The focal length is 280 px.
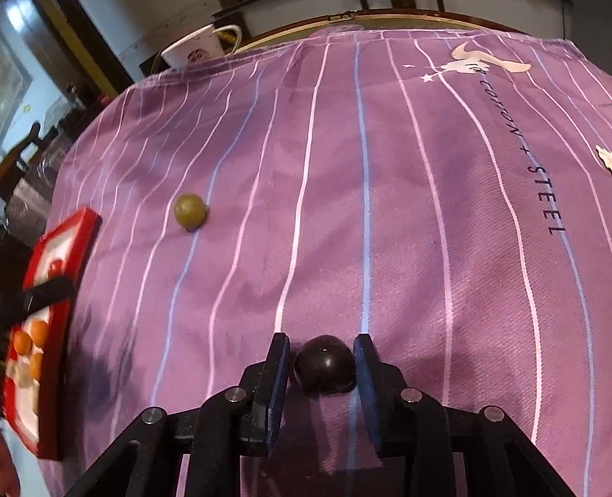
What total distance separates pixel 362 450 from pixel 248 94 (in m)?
0.36

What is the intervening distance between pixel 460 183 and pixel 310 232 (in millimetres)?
99

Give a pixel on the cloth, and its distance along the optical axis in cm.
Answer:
[413, 228], 14.6 cm

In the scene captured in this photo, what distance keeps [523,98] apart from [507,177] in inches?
5.19

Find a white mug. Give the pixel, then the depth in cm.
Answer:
(195, 49), 34.0 cm

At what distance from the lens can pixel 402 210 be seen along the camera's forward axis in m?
0.15

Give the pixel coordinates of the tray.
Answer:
[56, 365]

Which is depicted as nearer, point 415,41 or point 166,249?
point 166,249

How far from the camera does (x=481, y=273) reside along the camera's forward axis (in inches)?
4.67

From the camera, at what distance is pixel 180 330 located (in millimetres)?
161

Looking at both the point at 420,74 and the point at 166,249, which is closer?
the point at 166,249

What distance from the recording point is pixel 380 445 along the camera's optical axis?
60 millimetres

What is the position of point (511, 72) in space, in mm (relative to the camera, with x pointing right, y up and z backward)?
(222, 201, -197)

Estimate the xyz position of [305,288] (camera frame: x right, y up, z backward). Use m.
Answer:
(-0.001, -0.021, -0.148)

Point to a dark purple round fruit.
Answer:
(324, 365)

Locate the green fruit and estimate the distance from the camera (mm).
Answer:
(190, 211), 193 mm

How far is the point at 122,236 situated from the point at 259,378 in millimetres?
236

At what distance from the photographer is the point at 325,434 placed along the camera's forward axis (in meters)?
0.11

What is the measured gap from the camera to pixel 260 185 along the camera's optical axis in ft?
0.67

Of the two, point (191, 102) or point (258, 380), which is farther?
point (191, 102)

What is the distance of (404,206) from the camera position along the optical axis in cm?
15.6

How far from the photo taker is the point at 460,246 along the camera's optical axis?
0.13 m
